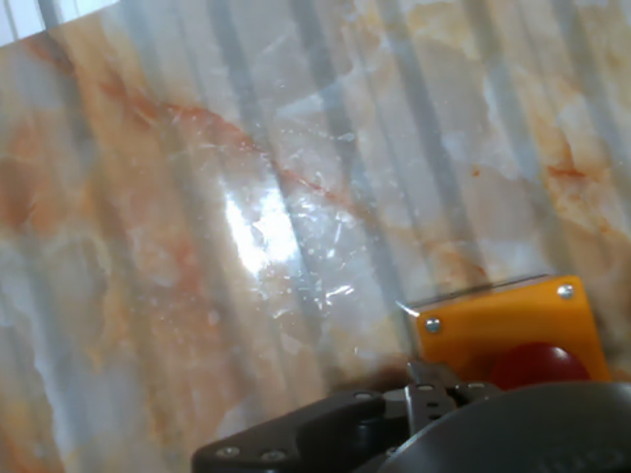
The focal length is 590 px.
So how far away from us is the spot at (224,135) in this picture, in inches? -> About 12.9 in
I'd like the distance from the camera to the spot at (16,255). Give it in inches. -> About 12.9 in
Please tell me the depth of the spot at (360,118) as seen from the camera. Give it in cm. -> About 32.4 cm
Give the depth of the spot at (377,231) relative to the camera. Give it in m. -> About 0.320 m
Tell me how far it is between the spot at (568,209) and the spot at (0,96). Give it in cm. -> About 31.6 cm
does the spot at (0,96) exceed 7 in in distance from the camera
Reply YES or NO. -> YES
